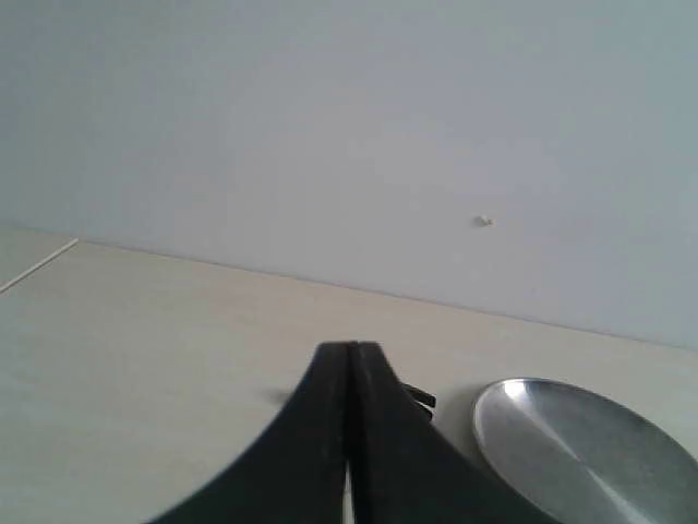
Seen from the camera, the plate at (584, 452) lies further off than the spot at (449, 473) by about 0.409 metres.
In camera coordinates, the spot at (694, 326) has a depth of 0.701 metres.
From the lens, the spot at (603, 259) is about 0.676 metres away.
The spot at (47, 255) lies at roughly 0.669 metres from the camera.
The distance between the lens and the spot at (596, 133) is 0.619 metres.
